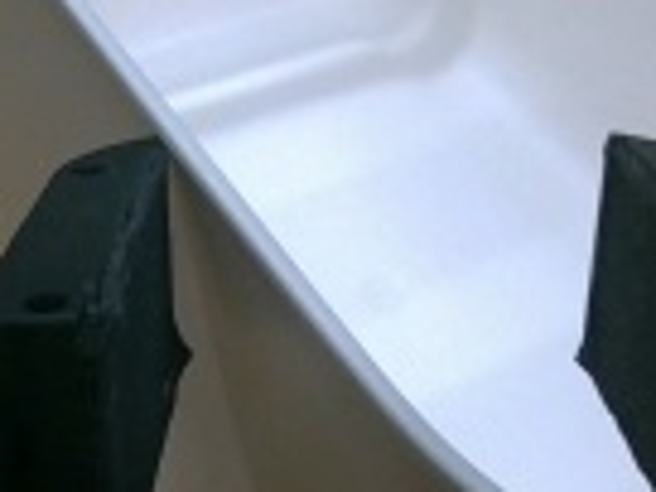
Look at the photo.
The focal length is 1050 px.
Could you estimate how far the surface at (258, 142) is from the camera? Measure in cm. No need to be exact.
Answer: Somewhere near 31 centimeters.
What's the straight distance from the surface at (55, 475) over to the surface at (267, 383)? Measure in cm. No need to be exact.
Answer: Around 3 centimeters.
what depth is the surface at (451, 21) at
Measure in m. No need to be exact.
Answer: 0.34 meters.
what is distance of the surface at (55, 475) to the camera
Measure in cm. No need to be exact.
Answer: 8 centimeters, roughly.
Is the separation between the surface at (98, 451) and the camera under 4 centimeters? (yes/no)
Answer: No.
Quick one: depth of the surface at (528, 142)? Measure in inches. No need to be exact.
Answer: It's roughly 12 inches from the lens.
